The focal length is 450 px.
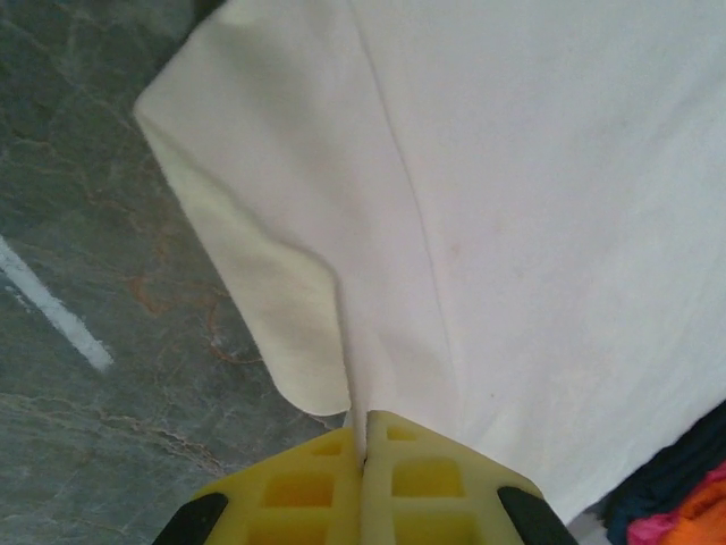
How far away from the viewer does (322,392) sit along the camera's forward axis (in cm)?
17.4

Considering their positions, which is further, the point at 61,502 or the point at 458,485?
the point at 61,502

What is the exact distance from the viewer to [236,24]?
0.310 ft

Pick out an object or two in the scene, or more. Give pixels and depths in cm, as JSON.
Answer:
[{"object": "white cloth", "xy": [511, 227], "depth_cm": 17.6}]

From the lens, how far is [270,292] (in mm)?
138

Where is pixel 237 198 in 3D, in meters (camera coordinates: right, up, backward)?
(-0.031, 0.020, -0.116)

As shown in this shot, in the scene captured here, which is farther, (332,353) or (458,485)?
(332,353)

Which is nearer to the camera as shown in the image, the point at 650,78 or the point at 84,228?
the point at 84,228

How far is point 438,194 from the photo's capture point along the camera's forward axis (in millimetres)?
148

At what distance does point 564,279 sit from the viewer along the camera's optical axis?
219 mm

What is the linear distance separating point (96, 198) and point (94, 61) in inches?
1.13

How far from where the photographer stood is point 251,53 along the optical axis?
0.099 metres

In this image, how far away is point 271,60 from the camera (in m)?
0.102

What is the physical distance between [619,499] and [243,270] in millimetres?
657

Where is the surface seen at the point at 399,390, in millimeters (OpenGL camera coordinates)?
(19, -51, -196)

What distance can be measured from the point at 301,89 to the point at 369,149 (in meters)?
0.027

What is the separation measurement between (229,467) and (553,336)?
7.04 inches

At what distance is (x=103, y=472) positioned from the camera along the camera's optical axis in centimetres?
14.5
